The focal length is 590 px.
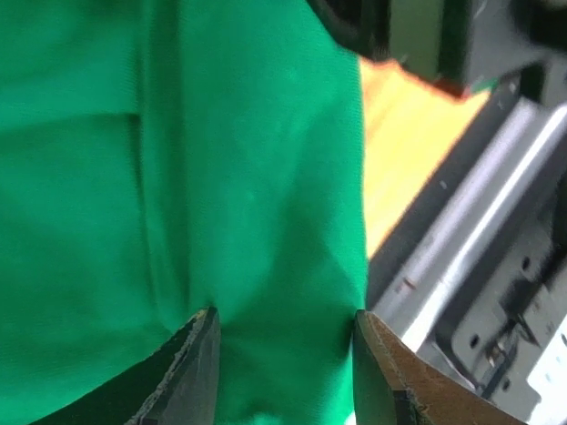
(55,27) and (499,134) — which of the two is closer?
(55,27)

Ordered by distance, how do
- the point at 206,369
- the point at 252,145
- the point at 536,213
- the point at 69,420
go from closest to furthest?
the point at 69,420
the point at 206,369
the point at 252,145
the point at 536,213

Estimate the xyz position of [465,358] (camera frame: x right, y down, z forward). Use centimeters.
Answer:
(7.4, 6.0, 23.7)

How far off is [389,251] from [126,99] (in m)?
0.130

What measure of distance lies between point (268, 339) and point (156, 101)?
65 mm

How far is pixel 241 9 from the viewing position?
5.25 inches

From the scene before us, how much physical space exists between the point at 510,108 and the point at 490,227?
0.058 m

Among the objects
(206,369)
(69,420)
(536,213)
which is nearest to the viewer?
(69,420)

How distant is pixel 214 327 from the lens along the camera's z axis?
0.434ft

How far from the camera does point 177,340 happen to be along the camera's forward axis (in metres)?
0.118

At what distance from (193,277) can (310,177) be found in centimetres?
3.9

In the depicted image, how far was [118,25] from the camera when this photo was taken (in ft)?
0.455

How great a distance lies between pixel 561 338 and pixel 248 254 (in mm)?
220

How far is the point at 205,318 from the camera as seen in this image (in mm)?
134

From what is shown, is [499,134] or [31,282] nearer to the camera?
[31,282]

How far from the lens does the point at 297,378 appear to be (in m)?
0.149

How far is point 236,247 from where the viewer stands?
144 mm

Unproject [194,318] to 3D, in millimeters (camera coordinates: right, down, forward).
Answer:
(-21, 25, 136)

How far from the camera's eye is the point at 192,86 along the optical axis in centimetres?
13.8

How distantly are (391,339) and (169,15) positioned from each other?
8.9cm

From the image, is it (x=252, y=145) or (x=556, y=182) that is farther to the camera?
(x=556, y=182)

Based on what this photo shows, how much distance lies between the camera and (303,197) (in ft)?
0.466

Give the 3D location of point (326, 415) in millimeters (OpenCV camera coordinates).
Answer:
(11, 53, 150)
